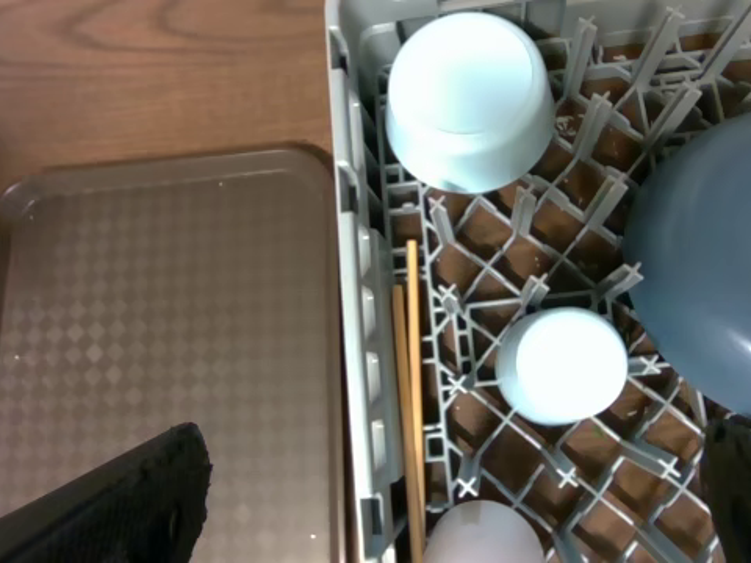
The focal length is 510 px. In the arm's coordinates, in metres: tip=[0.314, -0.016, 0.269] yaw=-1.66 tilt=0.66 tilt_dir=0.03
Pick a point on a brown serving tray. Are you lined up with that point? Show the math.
Brown serving tray: at (157, 304)
Going straight down, the gripper lands at: (479, 414)
Offset right in the image ≈ -0.255 m
Offset up in the image ≈ 0.083 m
Image right, in the arm's axes = (cos(yaw), sin(yaw)) = (cos(-1.66), sin(-1.66)) = (-0.089, -0.996)
Image up, in the arm's axes = (-sin(yaw), cos(yaw)) = (0.996, -0.089)
Move = offset right * image right + offset up * image up = -0.255 * (-0.089, -0.996) + 0.083 * (0.996, -0.089) = (0.105, 0.247) m
Goal = tip + move = (0.314, -0.016) + (0.105, 0.247) = (0.419, 0.231) m
Distance to move = sqrt(0.105^2 + 0.247^2) = 0.268 m
Lined up (within 0.02 m)? 0.268 >= 0.02, so no
